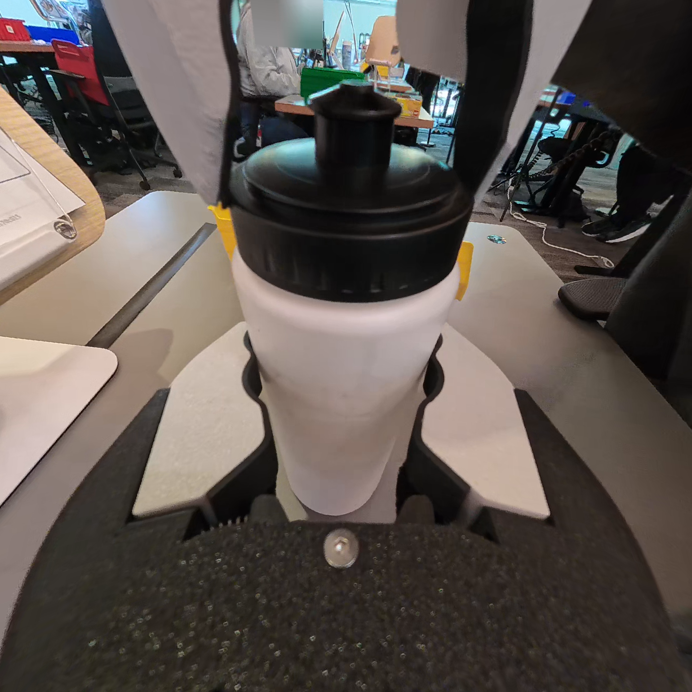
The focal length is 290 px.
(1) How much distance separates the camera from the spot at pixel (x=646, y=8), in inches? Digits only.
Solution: 6.1
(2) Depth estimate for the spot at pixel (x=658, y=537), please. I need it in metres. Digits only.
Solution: 0.209
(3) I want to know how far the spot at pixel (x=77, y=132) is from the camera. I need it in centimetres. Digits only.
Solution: 235.7
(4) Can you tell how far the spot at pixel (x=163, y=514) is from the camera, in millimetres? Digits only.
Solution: 58
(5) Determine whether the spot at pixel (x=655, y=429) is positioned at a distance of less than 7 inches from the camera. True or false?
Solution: false
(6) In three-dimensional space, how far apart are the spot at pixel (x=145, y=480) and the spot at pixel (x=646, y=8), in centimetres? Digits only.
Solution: 30.6
